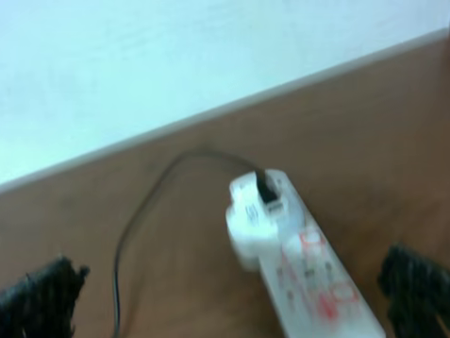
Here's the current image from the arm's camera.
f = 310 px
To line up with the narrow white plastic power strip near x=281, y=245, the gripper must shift right.
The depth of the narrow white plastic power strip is 27.8 cm.
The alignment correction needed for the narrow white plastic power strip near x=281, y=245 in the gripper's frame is 5.6 cm right and 10.8 cm down.
